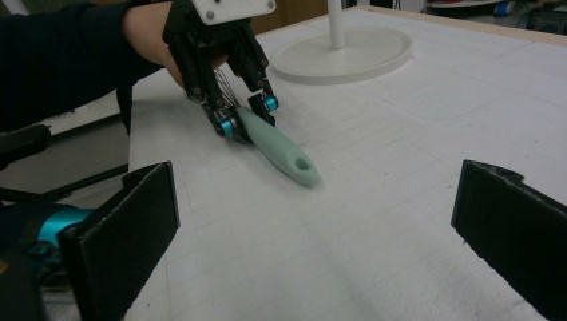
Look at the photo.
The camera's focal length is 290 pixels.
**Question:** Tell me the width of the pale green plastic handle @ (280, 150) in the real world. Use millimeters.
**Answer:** Approx. 24 millimeters.

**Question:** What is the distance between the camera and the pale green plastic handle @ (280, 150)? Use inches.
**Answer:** Approx. 9.3 inches.

